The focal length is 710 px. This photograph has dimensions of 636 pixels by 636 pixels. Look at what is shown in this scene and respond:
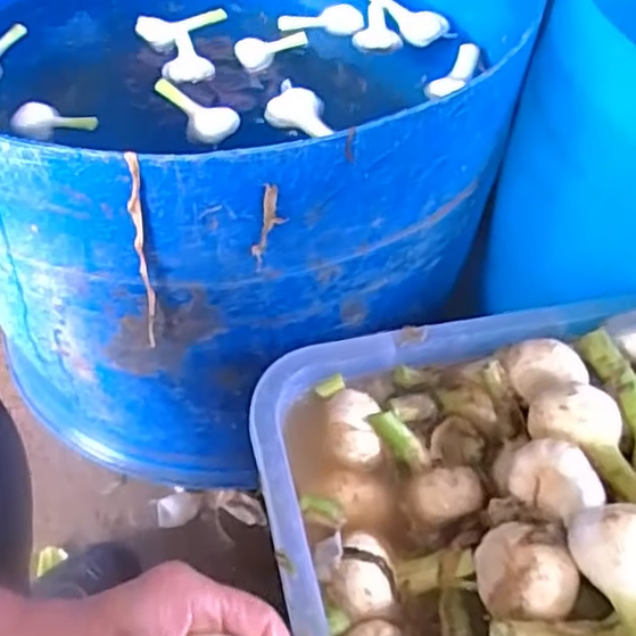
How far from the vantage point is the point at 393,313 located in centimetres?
65.3

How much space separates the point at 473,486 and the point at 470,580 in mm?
58

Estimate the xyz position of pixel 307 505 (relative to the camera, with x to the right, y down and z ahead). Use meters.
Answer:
(-0.010, 0.119, 0.484)

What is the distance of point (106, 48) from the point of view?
0.744 m

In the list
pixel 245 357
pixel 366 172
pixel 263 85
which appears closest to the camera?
pixel 366 172

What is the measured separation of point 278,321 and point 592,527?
0.816 ft

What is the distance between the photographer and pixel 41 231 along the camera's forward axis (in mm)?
486

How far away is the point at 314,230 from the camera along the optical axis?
0.503 metres

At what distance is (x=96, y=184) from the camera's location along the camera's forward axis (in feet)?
1.442

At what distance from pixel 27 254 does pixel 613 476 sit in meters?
0.416

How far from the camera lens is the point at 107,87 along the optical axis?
0.727m

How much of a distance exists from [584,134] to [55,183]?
44.2 centimetres

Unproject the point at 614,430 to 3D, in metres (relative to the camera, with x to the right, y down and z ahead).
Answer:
(0.176, 0.065, 0.482)

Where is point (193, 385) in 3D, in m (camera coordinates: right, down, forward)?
(-0.110, 0.058, 0.624)

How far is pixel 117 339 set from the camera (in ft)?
1.882

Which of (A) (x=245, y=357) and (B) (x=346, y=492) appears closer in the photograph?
(B) (x=346, y=492)

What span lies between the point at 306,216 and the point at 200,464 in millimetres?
376

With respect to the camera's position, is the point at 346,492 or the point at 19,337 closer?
the point at 346,492

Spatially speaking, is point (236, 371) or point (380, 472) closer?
point (380, 472)

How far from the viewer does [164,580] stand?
31.2cm

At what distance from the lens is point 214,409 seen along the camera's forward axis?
2.163ft

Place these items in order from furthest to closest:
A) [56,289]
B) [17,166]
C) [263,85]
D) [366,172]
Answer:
[263,85], [56,289], [366,172], [17,166]

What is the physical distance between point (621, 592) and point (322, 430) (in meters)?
0.190
